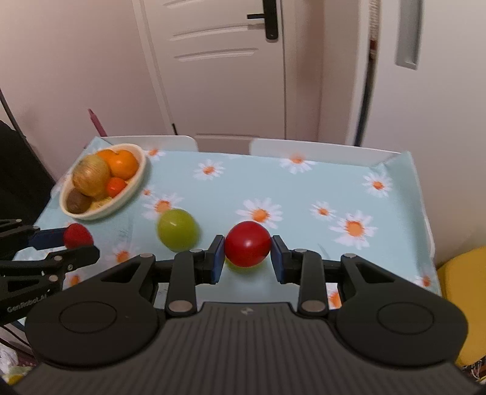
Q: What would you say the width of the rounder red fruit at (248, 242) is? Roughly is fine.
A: 3 cm
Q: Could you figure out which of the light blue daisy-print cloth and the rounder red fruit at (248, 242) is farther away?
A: the light blue daisy-print cloth
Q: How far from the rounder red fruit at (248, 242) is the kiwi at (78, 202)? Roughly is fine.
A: 35 cm
